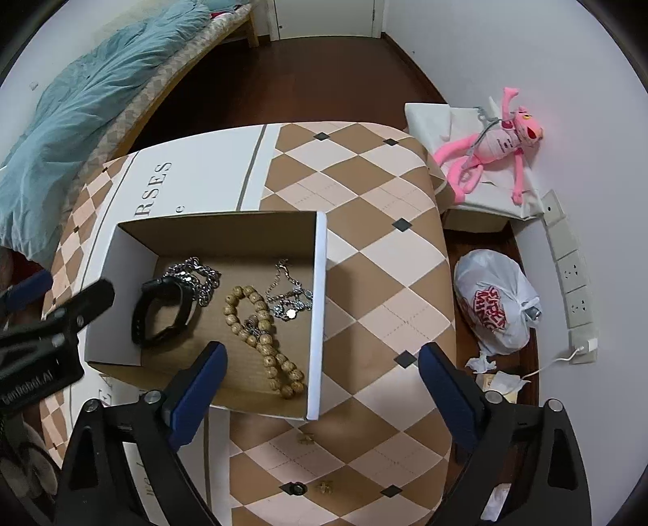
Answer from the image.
In this photo, of the point at [288, 206] and the point at [519, 327], the one closer to the camera is the point at [288, 206].
Comparing the point at [280, 120] and the point at [417, 317], the more distant object is the point at [280, 120].
The point at [386, 109] sits 95.6 cm from the camera.
The camera's distance to the point at [259, 221] comes out to 16.1 cm.
